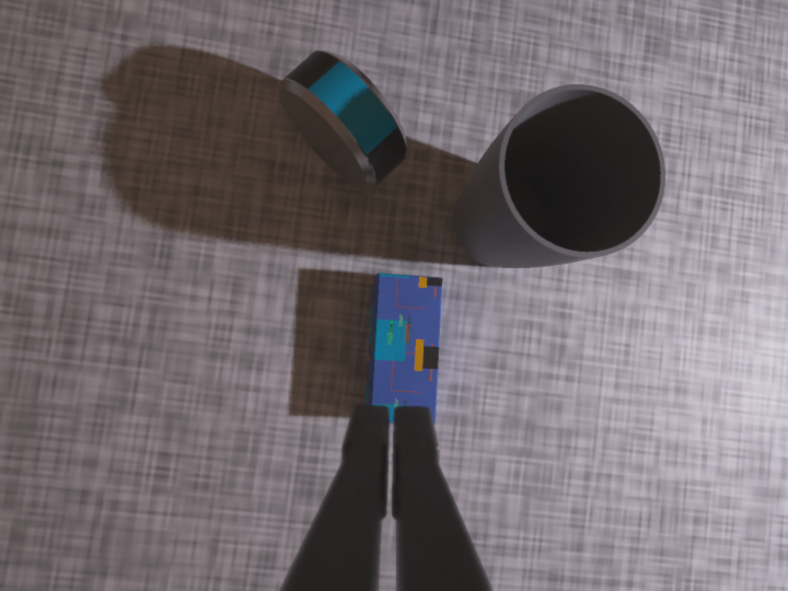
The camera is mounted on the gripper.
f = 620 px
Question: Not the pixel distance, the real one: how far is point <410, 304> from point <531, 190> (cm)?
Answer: 13

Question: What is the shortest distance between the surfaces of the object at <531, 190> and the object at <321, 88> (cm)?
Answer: 4

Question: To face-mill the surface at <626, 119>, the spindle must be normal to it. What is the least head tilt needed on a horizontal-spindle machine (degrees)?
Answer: 1

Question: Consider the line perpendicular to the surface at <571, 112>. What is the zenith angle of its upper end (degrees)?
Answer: 88

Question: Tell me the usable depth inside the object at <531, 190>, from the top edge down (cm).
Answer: 13

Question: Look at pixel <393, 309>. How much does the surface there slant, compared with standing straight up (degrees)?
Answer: 90

